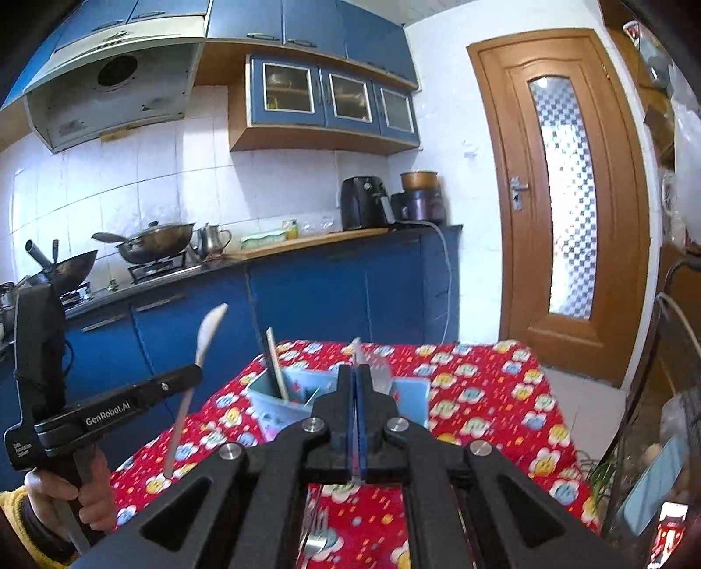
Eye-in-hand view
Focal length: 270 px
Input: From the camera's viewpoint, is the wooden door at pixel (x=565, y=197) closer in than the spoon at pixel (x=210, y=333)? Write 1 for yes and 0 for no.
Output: 0
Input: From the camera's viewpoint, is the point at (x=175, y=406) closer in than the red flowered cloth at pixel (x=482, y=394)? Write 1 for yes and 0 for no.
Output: 0
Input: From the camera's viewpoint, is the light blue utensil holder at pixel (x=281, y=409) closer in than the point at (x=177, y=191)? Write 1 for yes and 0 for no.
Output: 1
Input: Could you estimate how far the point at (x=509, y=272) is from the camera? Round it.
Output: 131 centimetres
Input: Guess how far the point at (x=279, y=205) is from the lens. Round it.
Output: 130 centimetres
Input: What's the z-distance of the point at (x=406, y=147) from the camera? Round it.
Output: 147 centimetres
